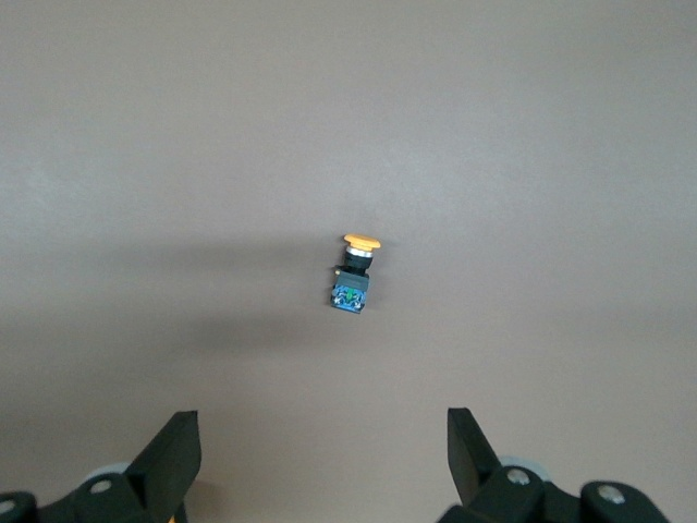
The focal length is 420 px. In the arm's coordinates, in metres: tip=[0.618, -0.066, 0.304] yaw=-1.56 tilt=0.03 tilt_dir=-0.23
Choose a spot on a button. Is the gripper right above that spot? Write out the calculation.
Button: pixel (357, 266)
Where the gripper would land: (336, 296)
Offset right in the picture ≈ 0.022 m
Offset up in the picture ≈ 0.031 m
Picture right, in the arm's axes = (cos(yaw), sin(yaw)) = (cos(-1.56), sin(-1.56)) = (0.011, -1.000)
Picture up, in the arm's axes = (-sin(yaw), cos(yaw)) = (1.000, 0.011)
Move = offset right · picture right + offset up · picture up = 0.022 · (0.011, -1.000) + 0.031 · (1.000, 0.011) = (0.031, -0.022) m
Target = tip + move = (0.618, -0.066) + (0.031, -0.022) = (0.649, -0.088) m
Distance to move = √(0.031² + (-0.022)²) = 0.038 m
Lined up (within 0.02 m)? 0.038 ≥ 0.02, so no
